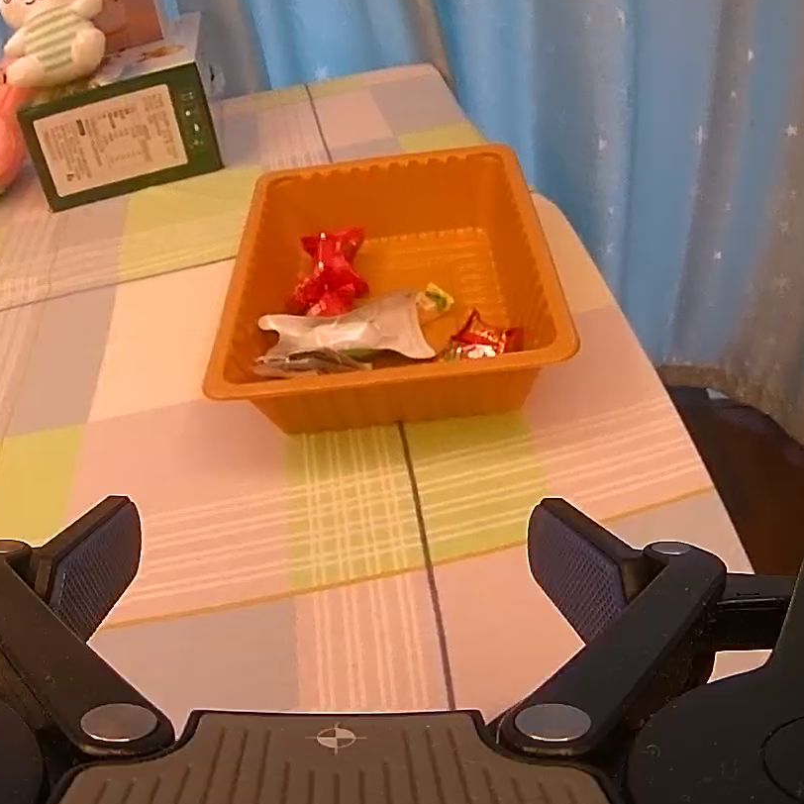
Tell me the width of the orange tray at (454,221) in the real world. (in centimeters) ~21.5 cm
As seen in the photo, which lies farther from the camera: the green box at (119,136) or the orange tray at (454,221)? The green box
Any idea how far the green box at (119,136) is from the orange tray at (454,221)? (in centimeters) ~37.4 cm
